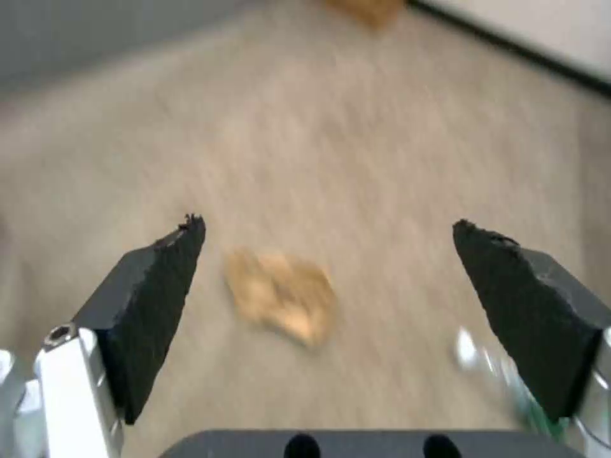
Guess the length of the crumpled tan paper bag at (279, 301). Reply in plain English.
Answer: The maximum extent of the crumpled tan paper bag at (279, 301) is roughly 19.8 cm.
